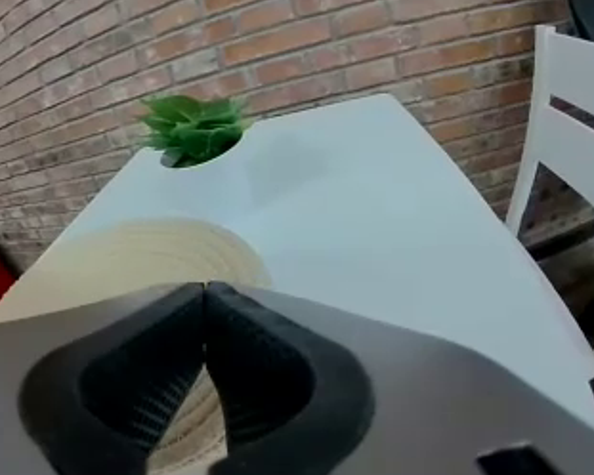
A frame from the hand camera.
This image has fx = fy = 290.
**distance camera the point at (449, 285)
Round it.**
0.25 m.

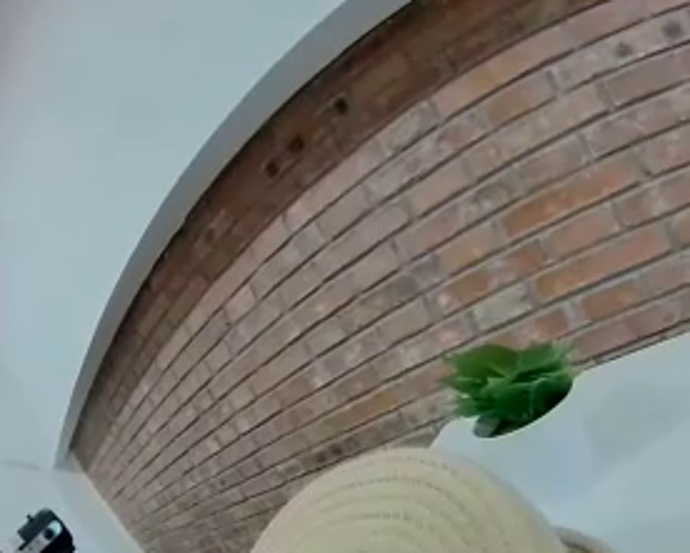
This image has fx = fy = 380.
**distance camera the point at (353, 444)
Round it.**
0.88 m.

